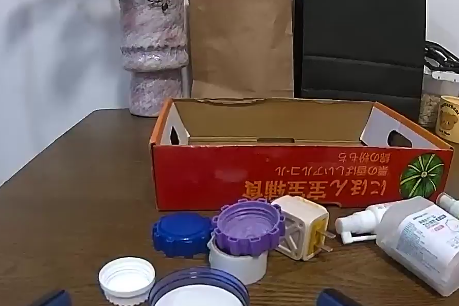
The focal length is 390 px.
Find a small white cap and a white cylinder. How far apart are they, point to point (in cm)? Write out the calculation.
Small white cap: pixel (126, 280), depth: about 27.4 cm
White cylinder: pixel (240, 264), depth: about 28.2 cm
Gap in the image plane: about 8.4 cm
Depth gap = 28.2 - 27.4 = 0.8 cm
Total distance = sqrt(gap in the image plane^2 + depth gap^2) = sqrt(8.4^2 + 0.8^2) = 8.4 cm
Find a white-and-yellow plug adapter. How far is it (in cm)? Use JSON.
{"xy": [304, 233], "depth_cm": 30.1}
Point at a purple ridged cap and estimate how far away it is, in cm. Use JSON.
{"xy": [250, 226], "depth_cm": 28.7}
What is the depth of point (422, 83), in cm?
66.3
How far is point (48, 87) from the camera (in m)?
0.868
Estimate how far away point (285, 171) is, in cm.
37.4
